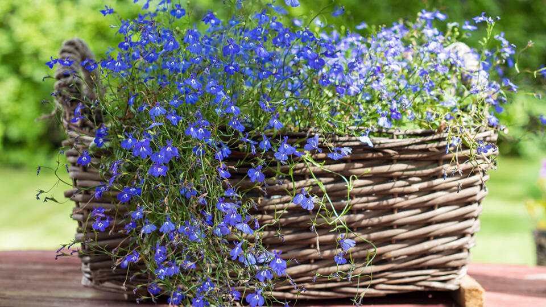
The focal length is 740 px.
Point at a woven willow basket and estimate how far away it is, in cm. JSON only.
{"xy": [379, 210], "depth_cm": 57.0}
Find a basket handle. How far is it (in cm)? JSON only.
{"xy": [77, 87], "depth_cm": 57.0}
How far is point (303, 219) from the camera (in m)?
0.556
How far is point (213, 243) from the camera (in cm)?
53.7
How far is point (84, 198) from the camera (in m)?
0.578
